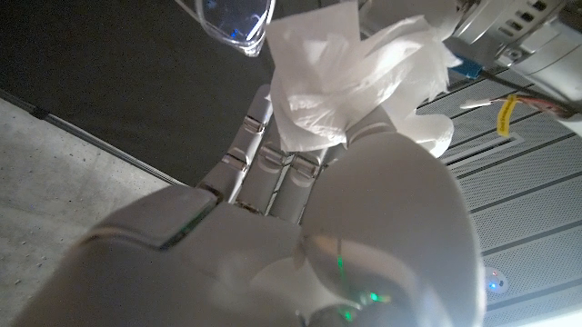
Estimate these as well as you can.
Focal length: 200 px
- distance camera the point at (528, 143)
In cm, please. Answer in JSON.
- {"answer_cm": 102.7}
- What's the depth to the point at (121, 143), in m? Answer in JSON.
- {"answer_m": 0.652}
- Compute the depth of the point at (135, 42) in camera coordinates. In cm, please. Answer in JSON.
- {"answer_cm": 44.8}
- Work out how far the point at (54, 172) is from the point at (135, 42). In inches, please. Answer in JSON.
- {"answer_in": 15.6}
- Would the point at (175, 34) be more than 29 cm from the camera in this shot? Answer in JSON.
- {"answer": true}
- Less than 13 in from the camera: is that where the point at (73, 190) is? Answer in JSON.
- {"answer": false}
